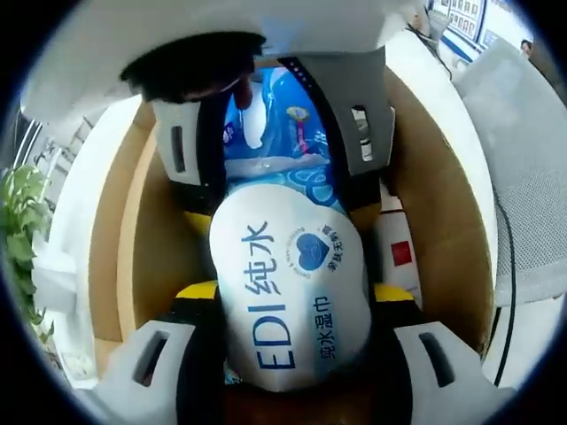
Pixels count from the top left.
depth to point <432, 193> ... 8.7 cm
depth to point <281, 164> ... 11.6 cm
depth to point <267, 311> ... 7.7 cm
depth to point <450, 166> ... 6.8 cm
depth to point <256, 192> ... 9.4 cm
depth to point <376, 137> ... 7.3 cm
